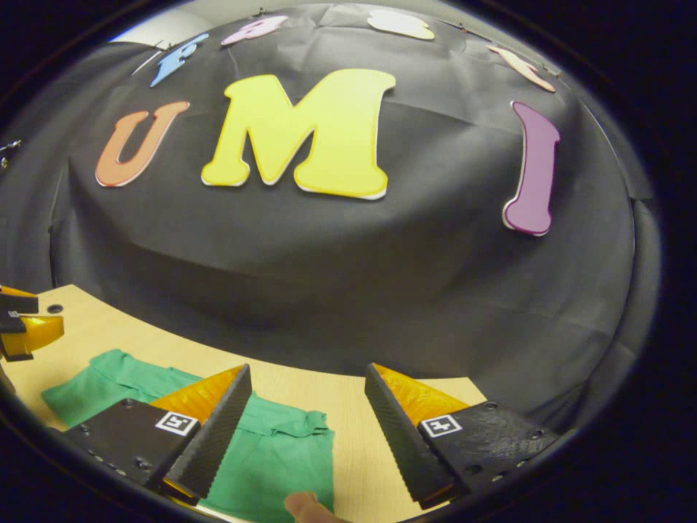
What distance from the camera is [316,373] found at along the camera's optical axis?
15.47 inches

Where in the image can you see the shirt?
[280, 450]

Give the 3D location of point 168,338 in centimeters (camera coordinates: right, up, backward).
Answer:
(-36.5, -18.4, -35.0)

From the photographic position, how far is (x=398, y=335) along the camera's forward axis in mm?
396

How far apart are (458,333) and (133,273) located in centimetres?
72.4

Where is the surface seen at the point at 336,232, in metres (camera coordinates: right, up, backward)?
(-0.017, 0.049, -0.348)

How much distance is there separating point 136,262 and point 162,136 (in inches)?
13.84

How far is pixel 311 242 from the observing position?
353 mm

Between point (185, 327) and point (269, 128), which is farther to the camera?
point (185, 327)

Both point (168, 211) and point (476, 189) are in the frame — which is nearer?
point (476, 189)

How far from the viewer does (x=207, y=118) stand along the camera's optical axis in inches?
13.29

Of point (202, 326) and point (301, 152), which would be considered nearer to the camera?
point (301, 152)

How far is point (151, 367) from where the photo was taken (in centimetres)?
24.0

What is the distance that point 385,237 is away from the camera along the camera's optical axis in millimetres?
347

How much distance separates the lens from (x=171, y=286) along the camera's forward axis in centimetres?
37.8

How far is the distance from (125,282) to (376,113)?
69.7 centimetres

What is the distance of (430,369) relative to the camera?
0.41 metres

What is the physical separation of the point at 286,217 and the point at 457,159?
29.8cm
